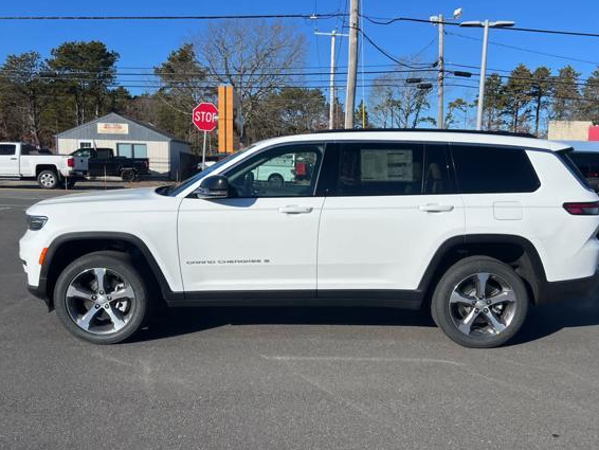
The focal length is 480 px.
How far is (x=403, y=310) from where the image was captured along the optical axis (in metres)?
5.17

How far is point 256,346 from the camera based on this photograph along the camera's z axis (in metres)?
4.19

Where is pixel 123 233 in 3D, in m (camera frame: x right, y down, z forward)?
(-1.46, 0.07, 3.99)

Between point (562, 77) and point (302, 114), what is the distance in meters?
31.1

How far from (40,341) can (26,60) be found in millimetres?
55765

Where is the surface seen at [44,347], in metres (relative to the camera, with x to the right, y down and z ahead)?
(-2.19, 1.06, 4.14)

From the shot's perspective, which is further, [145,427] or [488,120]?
[488,120]

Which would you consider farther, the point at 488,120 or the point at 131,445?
the point at 488,120

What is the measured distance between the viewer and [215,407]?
10.5ft

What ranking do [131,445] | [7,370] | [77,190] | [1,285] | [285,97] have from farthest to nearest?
[285,97], [77,190], [1,285], [7,370], [131,445]

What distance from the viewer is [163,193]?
174 inches

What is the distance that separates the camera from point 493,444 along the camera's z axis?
278cm

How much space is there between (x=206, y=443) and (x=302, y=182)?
218cm

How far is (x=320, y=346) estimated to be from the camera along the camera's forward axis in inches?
166

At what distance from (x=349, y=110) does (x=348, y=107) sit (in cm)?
17

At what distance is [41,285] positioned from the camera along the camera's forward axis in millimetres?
4099

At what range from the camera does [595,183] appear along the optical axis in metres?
8.35

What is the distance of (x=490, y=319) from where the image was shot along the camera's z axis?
411cm

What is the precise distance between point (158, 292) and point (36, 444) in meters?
1.68

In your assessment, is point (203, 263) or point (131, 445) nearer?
point (131, 445)

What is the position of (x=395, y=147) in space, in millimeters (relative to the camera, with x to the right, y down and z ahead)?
(831, -670, 4120)

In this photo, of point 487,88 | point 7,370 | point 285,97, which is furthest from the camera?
point 487,88

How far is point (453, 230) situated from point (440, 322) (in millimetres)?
833
